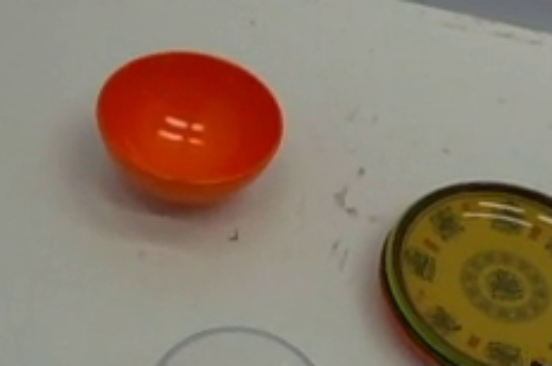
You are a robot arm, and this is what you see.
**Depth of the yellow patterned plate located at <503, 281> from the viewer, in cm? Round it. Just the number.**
57

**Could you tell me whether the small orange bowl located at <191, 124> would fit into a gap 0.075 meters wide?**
No

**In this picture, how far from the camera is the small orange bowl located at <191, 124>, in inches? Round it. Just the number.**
23

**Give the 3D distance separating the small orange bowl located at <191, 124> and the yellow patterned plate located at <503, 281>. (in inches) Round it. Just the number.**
9

